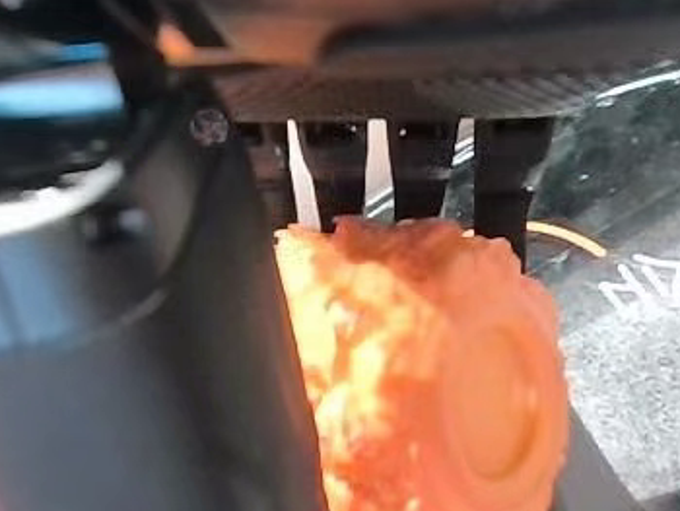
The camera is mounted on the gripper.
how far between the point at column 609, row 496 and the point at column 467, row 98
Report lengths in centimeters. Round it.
13cm

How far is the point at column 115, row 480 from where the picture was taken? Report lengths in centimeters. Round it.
6cm

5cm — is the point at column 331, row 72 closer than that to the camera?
no

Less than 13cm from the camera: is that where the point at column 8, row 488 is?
yes

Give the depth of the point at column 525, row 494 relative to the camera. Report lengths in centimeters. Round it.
10cm

